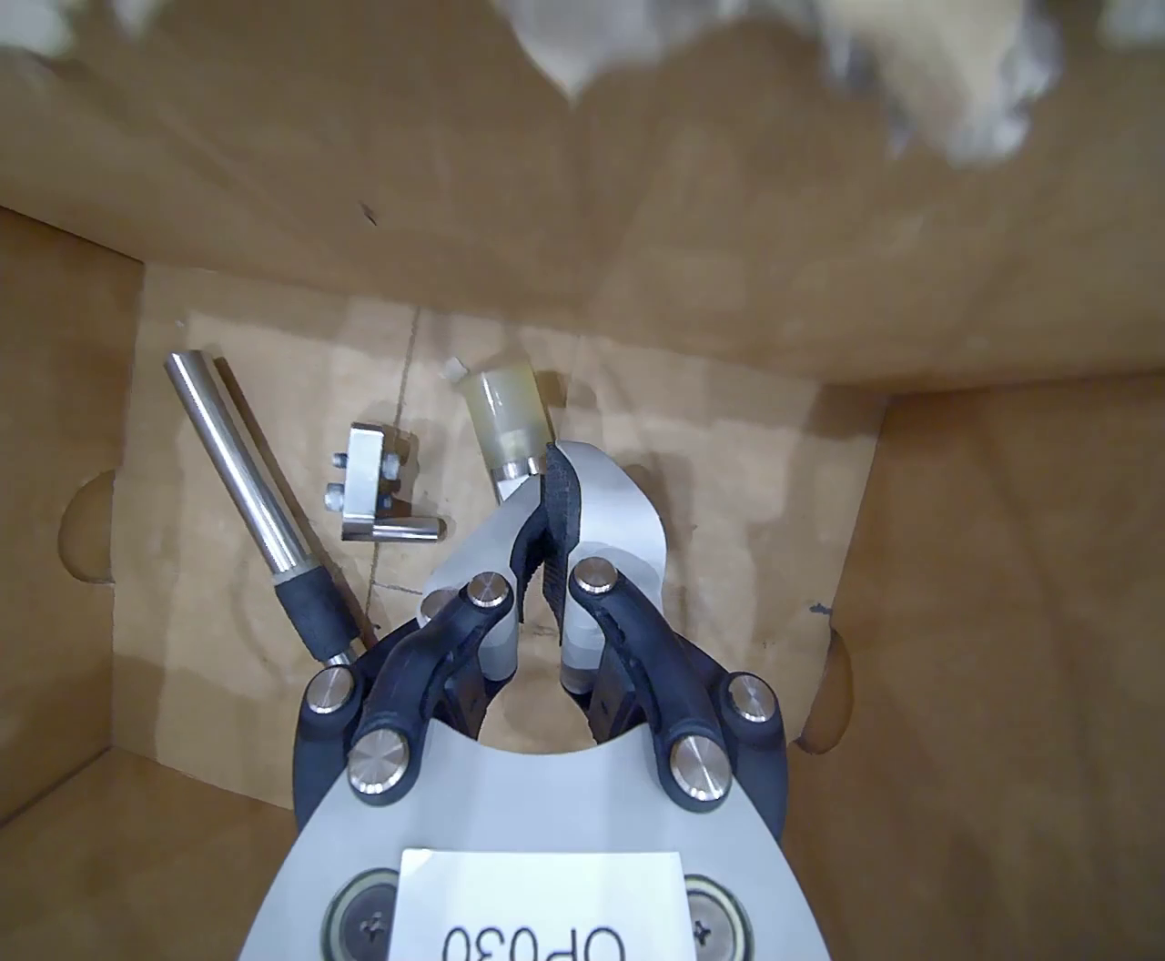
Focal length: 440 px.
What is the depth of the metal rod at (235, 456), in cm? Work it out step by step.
Actual size ≈ 8.6 cm
Endpoints: (181, 352), (294, 568)
Size in the image = √((294 - 181)² + (568 - 352)²) = 244 px
Depth = focal length · actual size / size in the image = 440 · 8.6 / 244 = 15.5 cm
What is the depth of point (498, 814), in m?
0.059
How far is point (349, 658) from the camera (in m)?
0.161
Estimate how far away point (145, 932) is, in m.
0.126
